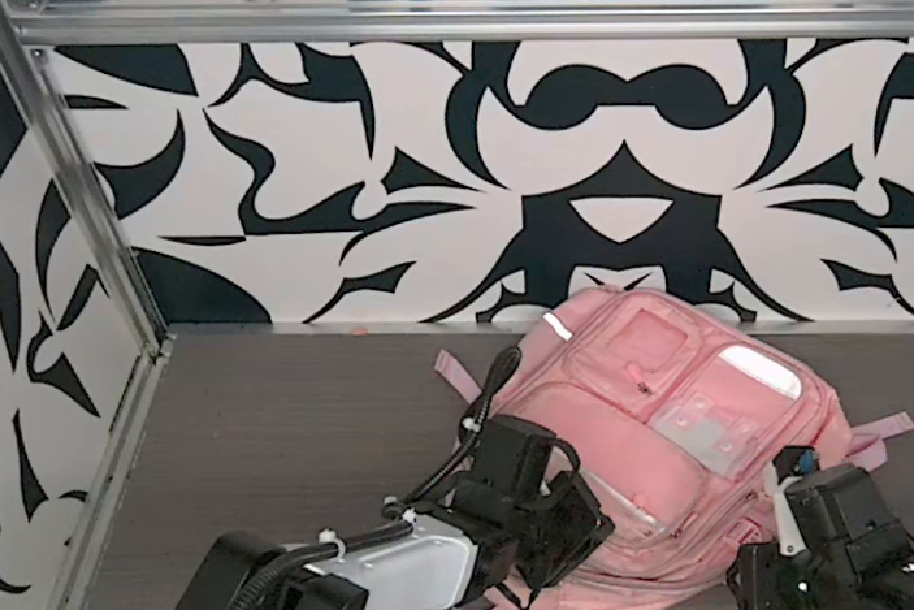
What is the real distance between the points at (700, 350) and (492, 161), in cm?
32.2
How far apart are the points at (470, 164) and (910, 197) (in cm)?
51.7
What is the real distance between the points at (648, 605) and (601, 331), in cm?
36.3
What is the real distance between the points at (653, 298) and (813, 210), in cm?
21.6
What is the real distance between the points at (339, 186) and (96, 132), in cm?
25.9
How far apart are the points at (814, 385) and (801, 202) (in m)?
0.216
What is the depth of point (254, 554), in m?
0.545
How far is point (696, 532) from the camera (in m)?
0.997
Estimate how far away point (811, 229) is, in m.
1.195
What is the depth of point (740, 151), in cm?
109.7
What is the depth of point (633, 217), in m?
1.167
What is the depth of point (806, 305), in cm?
127.8
